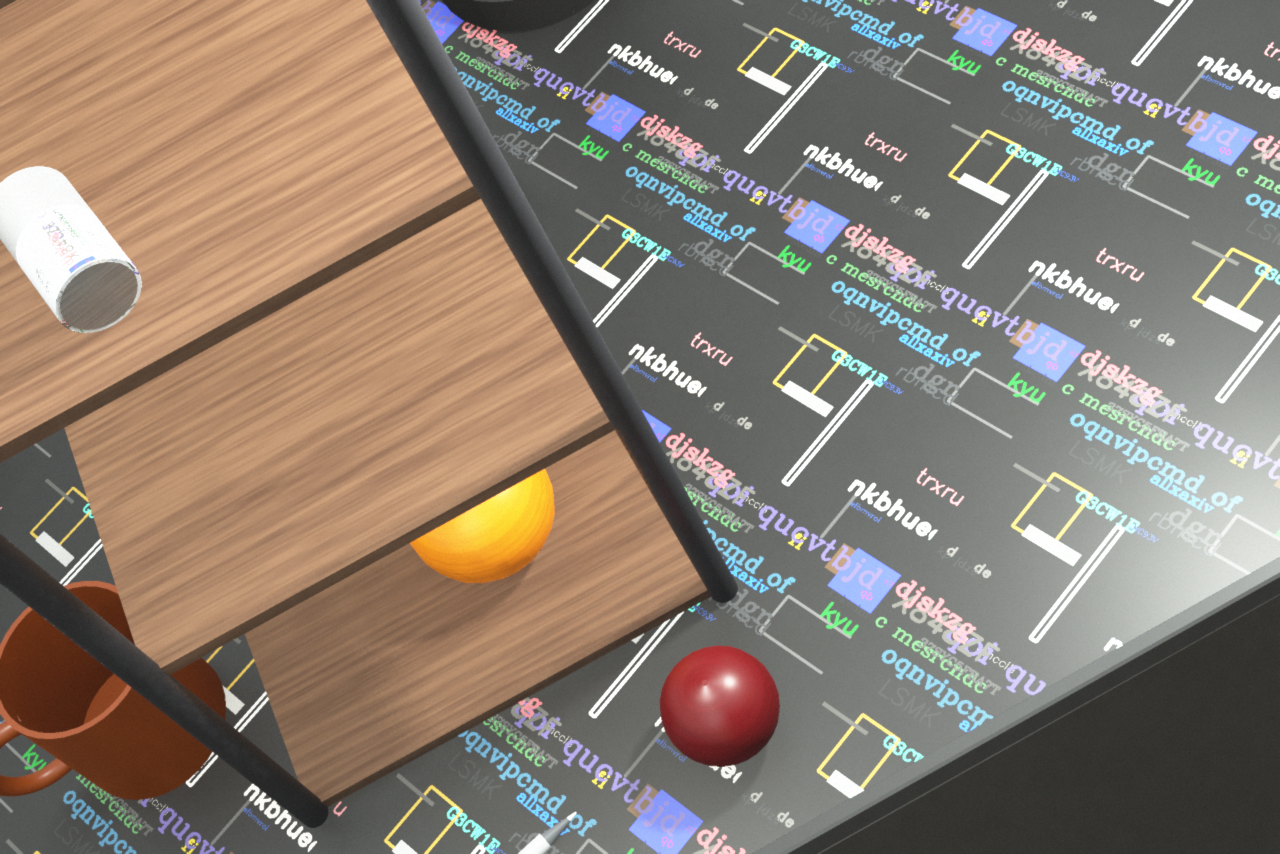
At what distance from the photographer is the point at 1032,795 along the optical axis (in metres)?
0.735

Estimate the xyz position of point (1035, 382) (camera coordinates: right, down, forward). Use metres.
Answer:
(0.201, -0.023, 1.021)

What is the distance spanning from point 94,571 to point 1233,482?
2.018 feet

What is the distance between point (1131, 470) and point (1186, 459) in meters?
0.027

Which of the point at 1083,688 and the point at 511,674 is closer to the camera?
the point at 1083,688

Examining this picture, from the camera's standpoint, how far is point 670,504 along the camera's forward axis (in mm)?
919

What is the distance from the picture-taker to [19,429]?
0.723 metres

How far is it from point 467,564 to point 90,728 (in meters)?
0.198

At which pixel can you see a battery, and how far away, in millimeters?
(66, 251), 714 millimeters

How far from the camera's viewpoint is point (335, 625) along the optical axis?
105.6 cm

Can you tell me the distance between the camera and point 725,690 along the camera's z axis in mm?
923

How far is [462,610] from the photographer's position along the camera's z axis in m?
1.039

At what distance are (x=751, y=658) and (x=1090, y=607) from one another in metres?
0.163

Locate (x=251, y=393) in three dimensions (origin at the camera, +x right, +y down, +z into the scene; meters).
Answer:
(-0.179, -0.015, 0.925)

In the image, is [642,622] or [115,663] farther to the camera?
[642,622]

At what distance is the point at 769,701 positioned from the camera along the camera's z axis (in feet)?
3.060

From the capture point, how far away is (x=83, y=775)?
102.7 centimetres
